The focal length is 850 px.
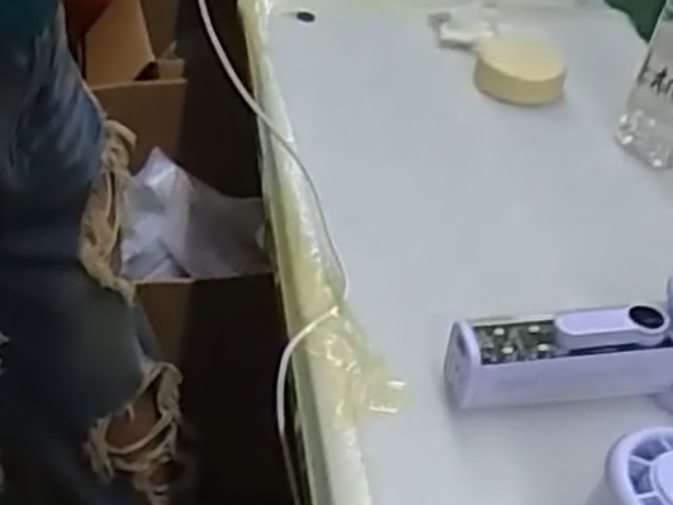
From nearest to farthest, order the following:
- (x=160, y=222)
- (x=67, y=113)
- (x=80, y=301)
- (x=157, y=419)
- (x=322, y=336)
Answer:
(x=322, y=336) → (x=67, y=113) → (x=80, y=301) → (x=157, y=419) → (x=160, y=222)

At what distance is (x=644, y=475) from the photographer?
302 mm

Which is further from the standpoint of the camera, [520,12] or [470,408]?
[520,12]

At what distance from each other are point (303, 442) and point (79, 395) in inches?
18.86

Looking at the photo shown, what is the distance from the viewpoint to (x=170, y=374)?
2.899 ft

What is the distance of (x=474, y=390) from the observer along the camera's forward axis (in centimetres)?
38.1

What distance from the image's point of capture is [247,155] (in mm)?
1549

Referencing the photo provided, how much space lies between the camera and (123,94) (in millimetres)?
1267

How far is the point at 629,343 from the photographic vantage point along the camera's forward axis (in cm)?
38.3

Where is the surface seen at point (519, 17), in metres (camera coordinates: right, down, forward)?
(0.154, -0.197, 0.763)

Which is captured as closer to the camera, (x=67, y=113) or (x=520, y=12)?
(x=67, y=113)

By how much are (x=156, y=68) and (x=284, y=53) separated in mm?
588

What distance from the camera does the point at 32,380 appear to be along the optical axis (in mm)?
762

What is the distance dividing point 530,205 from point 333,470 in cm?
41.7

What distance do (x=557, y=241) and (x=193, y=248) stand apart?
0.512m

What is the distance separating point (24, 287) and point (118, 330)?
100 mm

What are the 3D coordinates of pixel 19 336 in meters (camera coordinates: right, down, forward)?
(-0.277, 0.073, 0.727)

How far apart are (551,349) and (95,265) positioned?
1.452ft

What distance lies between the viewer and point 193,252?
1.088 metres

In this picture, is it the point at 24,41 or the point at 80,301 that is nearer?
the point at 24,41

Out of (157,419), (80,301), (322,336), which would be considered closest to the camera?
(322,336)

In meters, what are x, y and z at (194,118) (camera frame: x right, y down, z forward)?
(-0.256, -0.238, 1.550)

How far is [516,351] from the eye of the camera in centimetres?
37.7
